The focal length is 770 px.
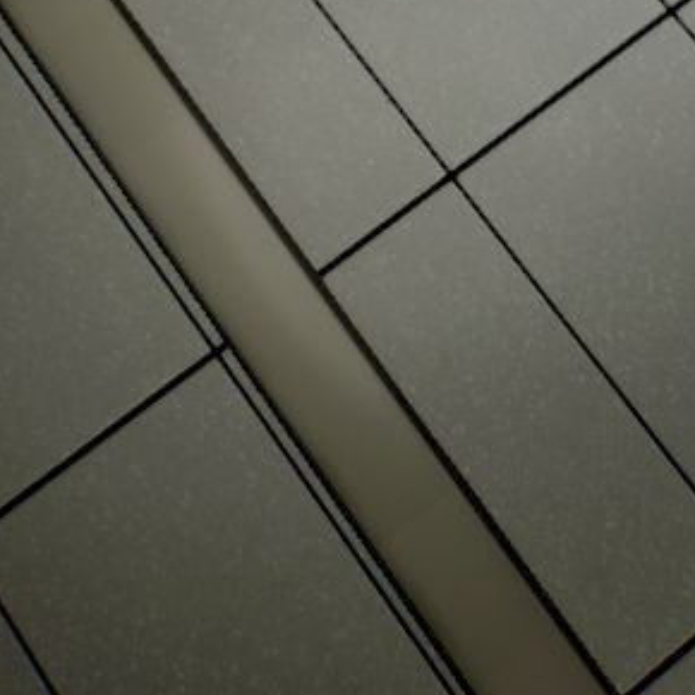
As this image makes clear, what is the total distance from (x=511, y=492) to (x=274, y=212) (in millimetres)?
607

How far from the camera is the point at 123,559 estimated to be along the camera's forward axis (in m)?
1.39

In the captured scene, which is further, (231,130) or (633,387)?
(231,130)

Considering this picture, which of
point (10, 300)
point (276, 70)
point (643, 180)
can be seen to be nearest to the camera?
point (643, 180)

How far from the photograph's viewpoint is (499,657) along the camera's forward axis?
123cm

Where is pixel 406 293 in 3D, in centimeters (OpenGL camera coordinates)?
(10, 9, -129)

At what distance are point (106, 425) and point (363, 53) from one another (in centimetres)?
75

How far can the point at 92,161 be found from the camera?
139 centimetres

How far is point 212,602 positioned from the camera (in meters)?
1.37

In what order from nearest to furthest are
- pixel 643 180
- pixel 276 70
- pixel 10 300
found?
1. pixel 643 180
2. pixel 276 70
3. pixel 10 300

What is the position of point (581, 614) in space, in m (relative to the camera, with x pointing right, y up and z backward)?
(0.37, -0.41, -1.25)

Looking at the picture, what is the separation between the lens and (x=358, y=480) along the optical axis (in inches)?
49.9

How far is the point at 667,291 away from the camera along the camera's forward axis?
3.96 ft

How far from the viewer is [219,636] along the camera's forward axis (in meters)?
1.37

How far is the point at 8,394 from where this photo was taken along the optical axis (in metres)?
1.43

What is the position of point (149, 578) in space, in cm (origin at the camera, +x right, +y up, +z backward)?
(-29, -34, -139)

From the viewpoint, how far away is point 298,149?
1.32 m

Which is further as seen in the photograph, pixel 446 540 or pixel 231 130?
pixel 231 130

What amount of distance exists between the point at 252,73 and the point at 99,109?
0.26 meters

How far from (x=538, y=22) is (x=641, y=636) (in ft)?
3.33

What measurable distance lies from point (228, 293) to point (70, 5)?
0.58 m

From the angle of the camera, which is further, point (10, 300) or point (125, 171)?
point (10, 300)

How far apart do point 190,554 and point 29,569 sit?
0.84 ft
